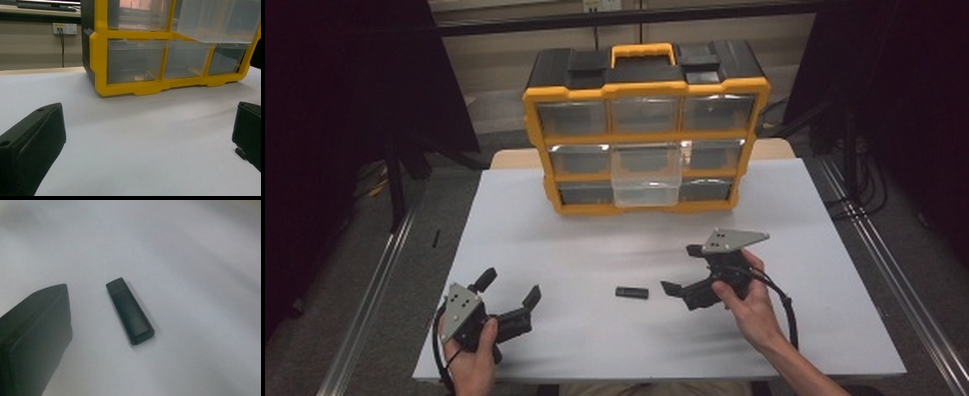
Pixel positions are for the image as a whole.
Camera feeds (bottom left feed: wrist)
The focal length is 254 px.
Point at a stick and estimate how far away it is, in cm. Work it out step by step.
Location: (130, 311)
Endpoints: (119, 315), (139, 305)
Apparent size = √((139 - 119)² + (315 - 305)²) = 22 px
True size ≈ 1.7 cm
Distance = focal length · true size / apparent size = 254 · 1.7 / 22 = 19.6 cm
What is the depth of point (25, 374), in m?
0.065
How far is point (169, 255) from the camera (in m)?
0.236
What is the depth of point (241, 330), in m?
0.176
